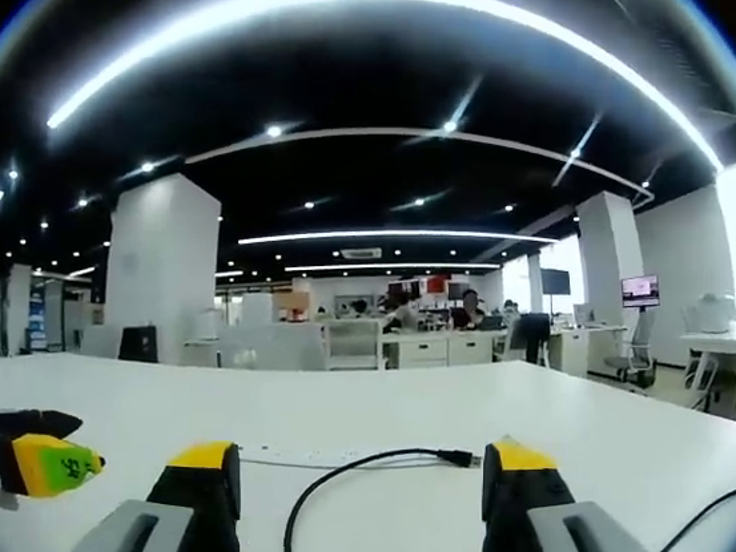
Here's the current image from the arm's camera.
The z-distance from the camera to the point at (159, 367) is 78.6 centimetres.
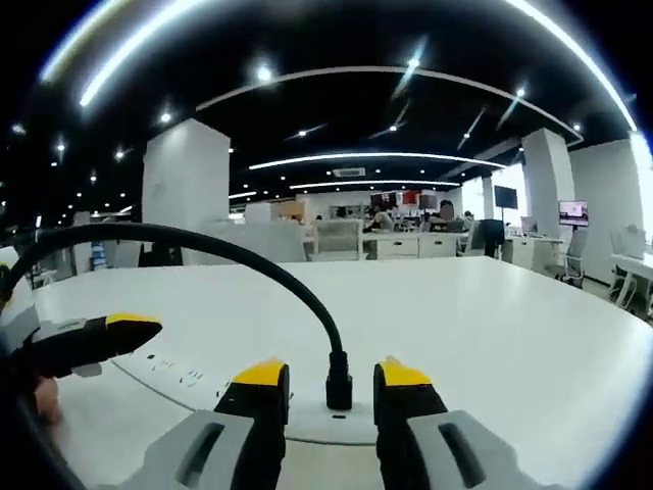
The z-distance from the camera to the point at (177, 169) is 203.3 centimetres.
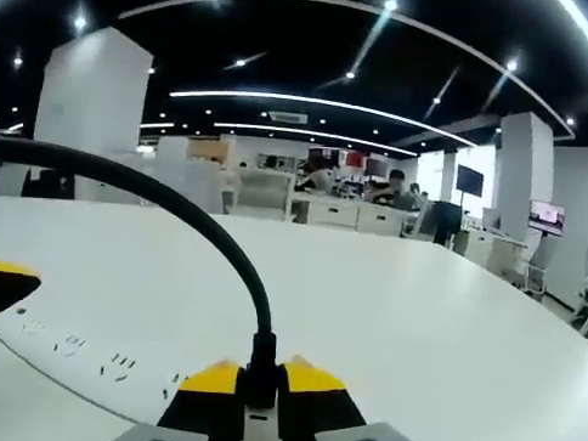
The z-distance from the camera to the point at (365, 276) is 35.2 centimetres.
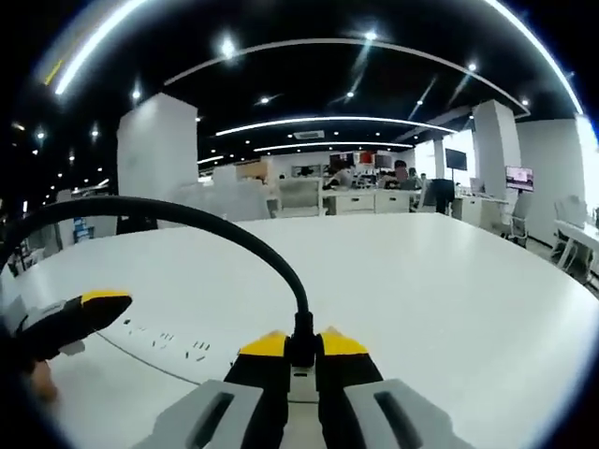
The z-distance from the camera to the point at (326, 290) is 22.2 centimetres.
